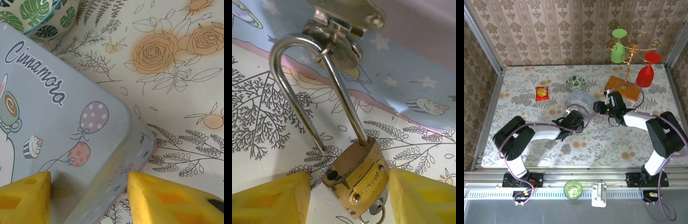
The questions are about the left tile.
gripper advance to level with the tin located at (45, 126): 1 inch
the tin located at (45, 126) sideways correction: 1 inch to the left
